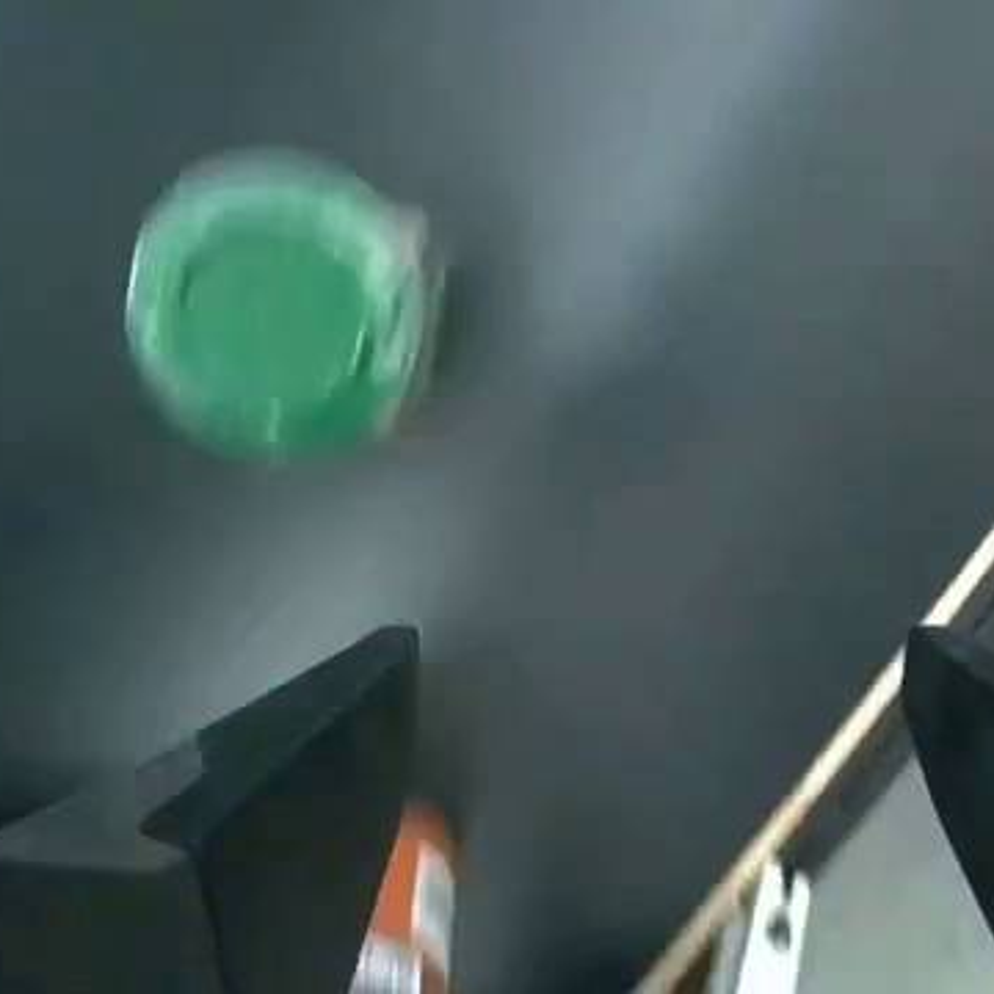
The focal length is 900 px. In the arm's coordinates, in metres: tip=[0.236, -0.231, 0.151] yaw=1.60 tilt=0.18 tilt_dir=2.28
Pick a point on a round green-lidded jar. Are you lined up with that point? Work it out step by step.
Round green-lidded jar: at (280, 305)
Where the gripper would land: (546, 448)
Error right in the picture ≈ -0.051 m
Error up in the picture ≈ 0.043 m
Picture right, in the arm's axes = (cos(yaw), sin(yaw)) = (cos(1.60), sin(1.60)) = (-0.029, 1.000)
Picture up, in the arm's axes = (-sin(yaw), cos(yaw)) = (-1.000, -0.029)
Move = error right × picture right + error up × picture up = -0.051 × (-0.029, 1.000) + 0.043 × (-1.000, -0.029) = (-0.042, -0.052) m
Target = tip + move = (0.236, -0.231) + (-0.042, -0.052) = (0.194, -0.283) m
Length of the move = √((-0.042)² + (-0.052)²) = 0.067 m
Lined up (within 0.02 m)? 0.067 ≥ 0.02, so no
